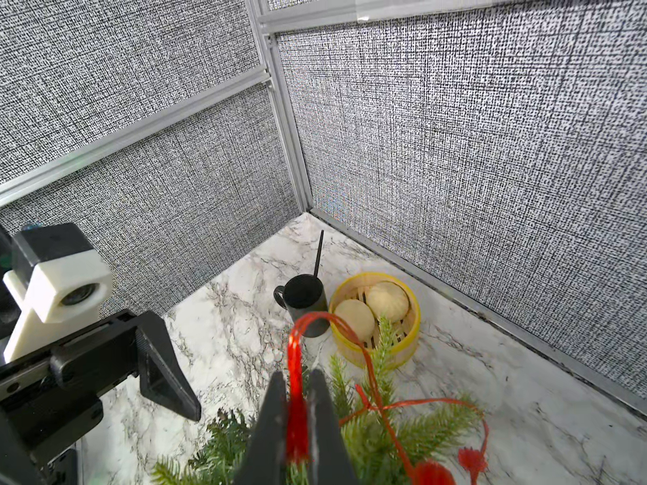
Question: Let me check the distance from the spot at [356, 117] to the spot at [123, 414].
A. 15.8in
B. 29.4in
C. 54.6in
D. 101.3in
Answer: B

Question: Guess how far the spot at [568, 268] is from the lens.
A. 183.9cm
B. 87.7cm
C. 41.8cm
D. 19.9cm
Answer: C

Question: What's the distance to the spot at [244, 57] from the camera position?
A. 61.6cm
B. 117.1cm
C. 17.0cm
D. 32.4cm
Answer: A

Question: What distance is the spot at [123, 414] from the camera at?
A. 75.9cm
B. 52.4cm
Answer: B

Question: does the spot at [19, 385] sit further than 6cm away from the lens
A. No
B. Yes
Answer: B

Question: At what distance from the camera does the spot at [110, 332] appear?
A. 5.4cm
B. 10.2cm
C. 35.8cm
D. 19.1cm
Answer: D

